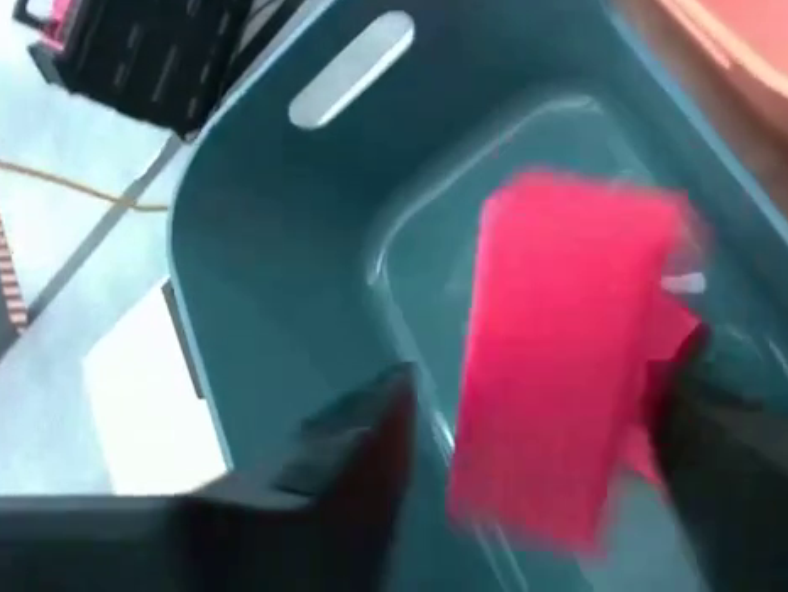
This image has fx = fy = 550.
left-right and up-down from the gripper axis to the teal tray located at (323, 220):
7 cm to the left and 1 cm up.
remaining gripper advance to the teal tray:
10 cm.
